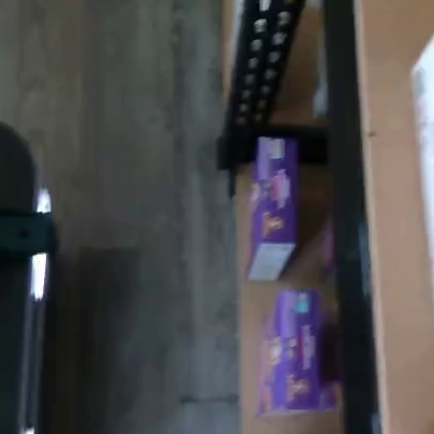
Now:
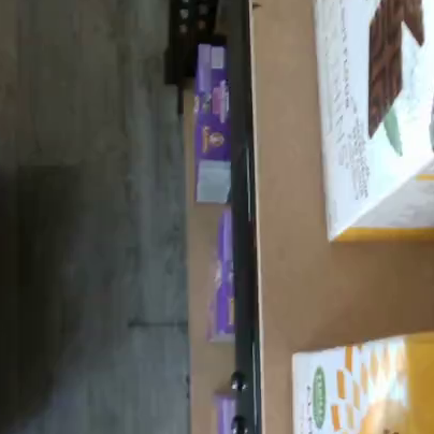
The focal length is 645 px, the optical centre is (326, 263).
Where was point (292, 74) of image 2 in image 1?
[401, 191]
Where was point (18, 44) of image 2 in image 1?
[83, 136]
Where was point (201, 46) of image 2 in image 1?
[261, 139]
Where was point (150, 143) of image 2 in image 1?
[203, 225]
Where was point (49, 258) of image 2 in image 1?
[107, 335]
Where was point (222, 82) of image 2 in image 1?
[281, 170]
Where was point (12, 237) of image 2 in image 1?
[73, 316]
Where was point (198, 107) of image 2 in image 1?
[258, 195]
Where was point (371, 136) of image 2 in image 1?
out of view
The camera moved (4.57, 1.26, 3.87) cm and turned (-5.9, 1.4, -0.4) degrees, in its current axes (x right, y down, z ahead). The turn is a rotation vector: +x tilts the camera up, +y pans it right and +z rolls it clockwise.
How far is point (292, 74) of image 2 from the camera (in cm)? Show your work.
Match in image 1: (401, 191)
Lens distortion: small
Corrected for the turn = (401, 191) rotated by (5.9, -1.4, 0.4) degrees = (387, 123)
Shift in x = 387 − 292 = 95 px
Pixels from centre = 387 − 326 = 61 px
Depth = (focal length × move right − pixels from centre × move ahead) ÷ shift = (645 × 4.57 − 61 × 3.87) ÷ 95 = (2947.65 − 236.07) ÷ 95 = 2711.58 ÷ 95 = 28.5 cm
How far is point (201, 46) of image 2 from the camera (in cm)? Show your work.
Match in image 1: (261, 139)
Lens distortion: small
Corrected for the turn = (261, 139) rotated by (5.9, -1.4, 0.4) degrees = (244, 67)
Shift in x = 244 − 201 = 43 px
Pixels from centre = 244 − 326 = -82 px
Depth = (focal length × move right − pixels from centre × move ahead) ÷ shift = (645 × 4.57 − (-82) × 3.87) ÷ 43 = (2947.65 − (-317.34)) ÷ 43 = 3264.99 ÷ 43 = 75.9 cm
